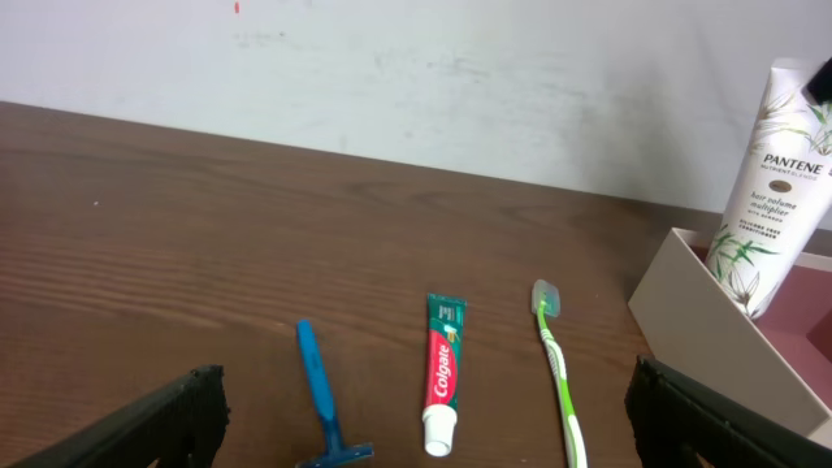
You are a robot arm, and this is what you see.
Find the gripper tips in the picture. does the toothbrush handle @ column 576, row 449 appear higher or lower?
lower
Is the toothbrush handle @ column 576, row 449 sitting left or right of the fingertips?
right
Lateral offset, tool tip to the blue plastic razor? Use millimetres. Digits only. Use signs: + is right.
-57
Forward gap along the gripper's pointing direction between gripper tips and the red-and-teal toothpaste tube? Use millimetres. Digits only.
219
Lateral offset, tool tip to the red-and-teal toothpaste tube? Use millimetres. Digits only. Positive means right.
+23
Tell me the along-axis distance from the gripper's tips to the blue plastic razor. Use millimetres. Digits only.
117
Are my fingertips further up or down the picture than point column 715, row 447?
up
